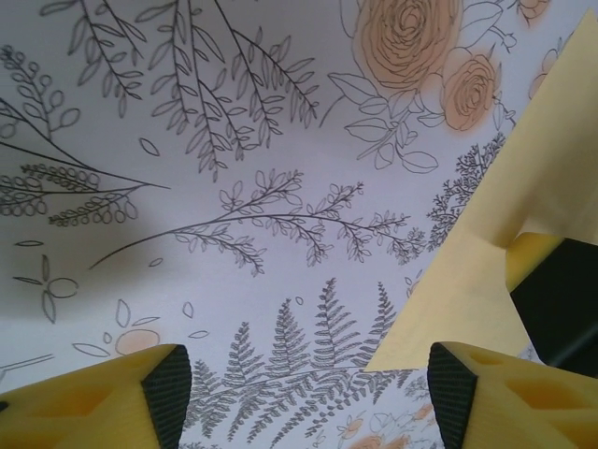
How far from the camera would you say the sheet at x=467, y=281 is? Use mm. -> 201 mm
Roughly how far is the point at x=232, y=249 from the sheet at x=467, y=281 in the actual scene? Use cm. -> 14.4 cm
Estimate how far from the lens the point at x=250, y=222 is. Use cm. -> 11.4 cm
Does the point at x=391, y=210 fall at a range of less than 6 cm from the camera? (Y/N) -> N
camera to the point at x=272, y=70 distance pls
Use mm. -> 95 mm
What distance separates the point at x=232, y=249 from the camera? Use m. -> 0.115 m
